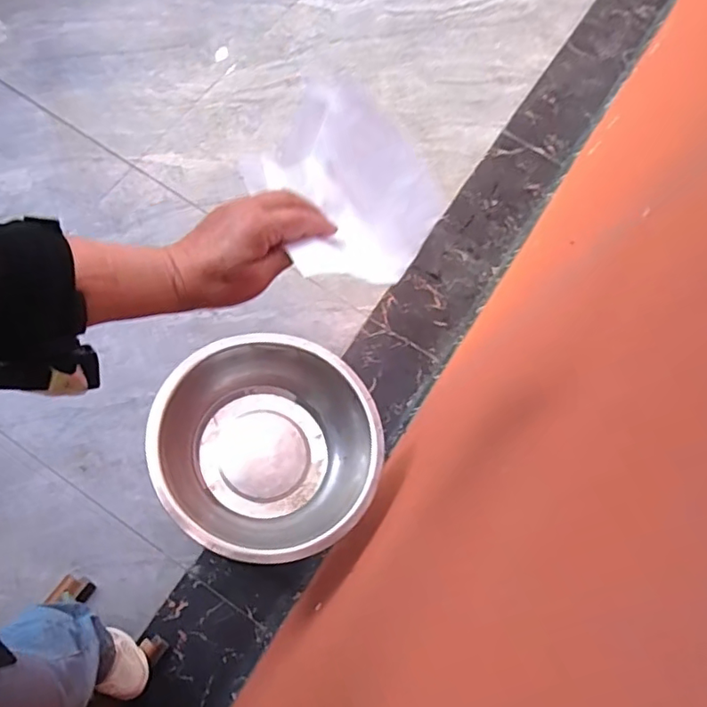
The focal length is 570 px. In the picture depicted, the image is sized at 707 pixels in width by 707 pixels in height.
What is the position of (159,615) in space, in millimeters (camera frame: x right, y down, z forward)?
(-435, 589, 1181)

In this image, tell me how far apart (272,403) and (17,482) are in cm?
71.0

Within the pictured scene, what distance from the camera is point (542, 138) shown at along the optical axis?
6.231 feet

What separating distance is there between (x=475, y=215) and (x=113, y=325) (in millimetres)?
1075

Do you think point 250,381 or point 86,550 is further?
point 86,550

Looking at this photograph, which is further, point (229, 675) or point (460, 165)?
point (460, 165)

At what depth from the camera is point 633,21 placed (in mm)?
2199

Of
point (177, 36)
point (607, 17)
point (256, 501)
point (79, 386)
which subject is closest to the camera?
point (79, 386)

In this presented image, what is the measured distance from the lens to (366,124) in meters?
0.434

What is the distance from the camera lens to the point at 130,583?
119.6 cm

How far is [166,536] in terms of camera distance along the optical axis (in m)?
1.254

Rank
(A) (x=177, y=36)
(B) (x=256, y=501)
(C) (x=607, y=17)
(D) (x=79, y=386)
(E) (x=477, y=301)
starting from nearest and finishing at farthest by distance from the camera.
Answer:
(D) (x=79, y=386), (B) (x=256, y=501), (E) (x=477, y=301), (A) (x=177, y=36), (C) (x=607, y=17)

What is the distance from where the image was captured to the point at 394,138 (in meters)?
0.423

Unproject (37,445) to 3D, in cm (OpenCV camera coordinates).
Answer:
(-76.5, 22.4, 126.8)

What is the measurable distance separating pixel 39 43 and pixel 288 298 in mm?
1176

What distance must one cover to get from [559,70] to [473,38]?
291 millimetres

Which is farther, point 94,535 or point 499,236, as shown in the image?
point 499,236

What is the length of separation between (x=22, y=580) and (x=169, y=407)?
66.7 cm

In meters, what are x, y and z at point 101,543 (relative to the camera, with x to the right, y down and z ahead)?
(-0.582, 0.441, 1.213)

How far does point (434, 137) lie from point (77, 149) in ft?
3.551

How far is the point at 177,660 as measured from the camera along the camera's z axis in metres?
1.152

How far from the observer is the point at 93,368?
1.249 ft

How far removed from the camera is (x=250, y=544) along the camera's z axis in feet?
2.702
